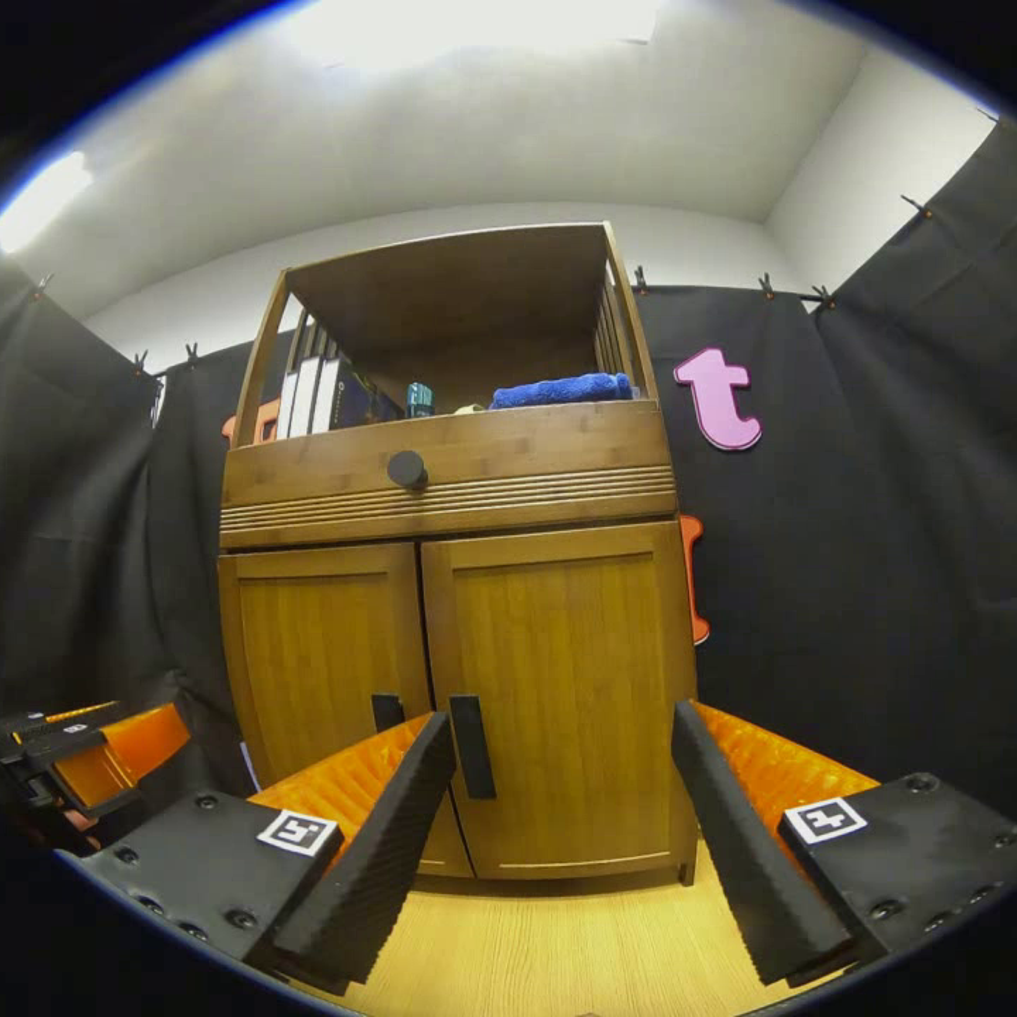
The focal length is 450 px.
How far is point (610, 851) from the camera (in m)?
0.402
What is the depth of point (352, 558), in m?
0.468
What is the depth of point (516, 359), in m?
0.964
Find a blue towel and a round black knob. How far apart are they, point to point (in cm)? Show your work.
Blue towel: pixel (595, 386), depth ~ 55.4 cm
Round black knob: pixel (407, 471), depth ~ 45.5 cm
Offset across the image ~ 24.7 cm
Depth offset = 55.4 - 45.5 = 9.9 cm
Total distance = sqrt(offset across the image**2 + depth offset**2) = sqrt(24.7**2 + 9.9**2) = 26.6 cm
